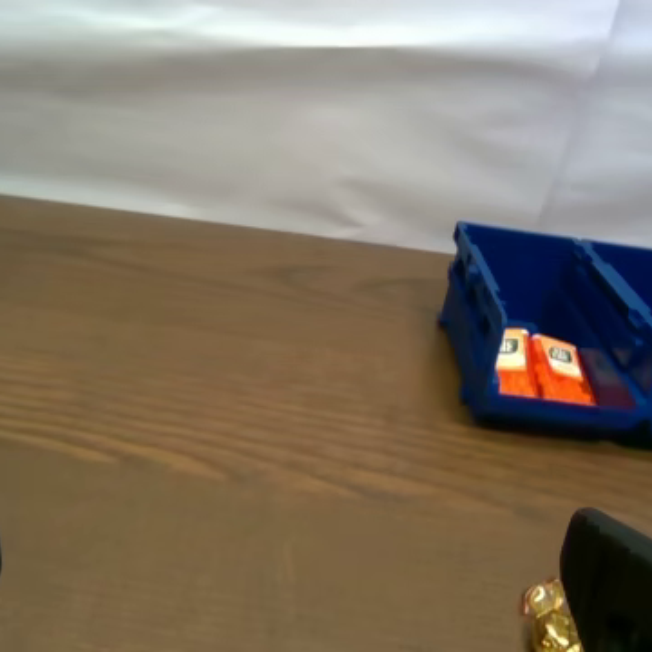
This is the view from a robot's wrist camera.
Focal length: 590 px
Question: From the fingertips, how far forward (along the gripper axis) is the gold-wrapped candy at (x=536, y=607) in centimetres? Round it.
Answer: around 12 cm

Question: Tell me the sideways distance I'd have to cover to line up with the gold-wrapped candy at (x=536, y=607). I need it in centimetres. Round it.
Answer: right by 11 cm

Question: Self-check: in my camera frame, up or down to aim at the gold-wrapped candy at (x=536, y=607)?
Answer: down

